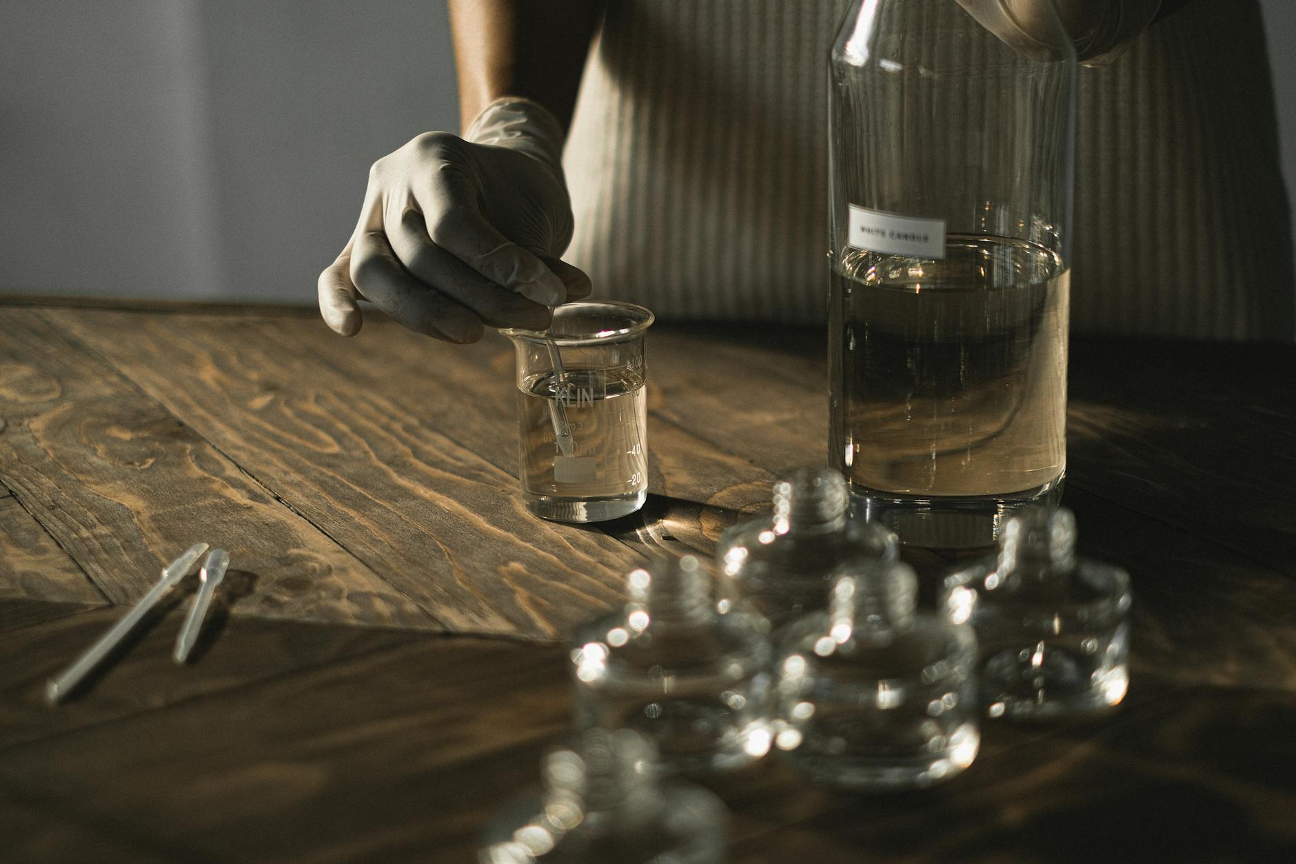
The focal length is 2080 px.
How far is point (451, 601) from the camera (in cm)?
67.2
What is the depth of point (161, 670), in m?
0.63
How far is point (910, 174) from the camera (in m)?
0.68
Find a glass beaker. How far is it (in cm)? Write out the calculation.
Pixel: (583, 410)
Endpoints: (578, 519), (589, 301)
Size in the image = sqrt((589 - 578)^2 + (519 - 301)^2) = 218 px
Physical size ≈ 7.7 cm
Distance from the camera = focal length * physical size / size in the image = 2080 * 7.7 / 218 = 73.5 cm
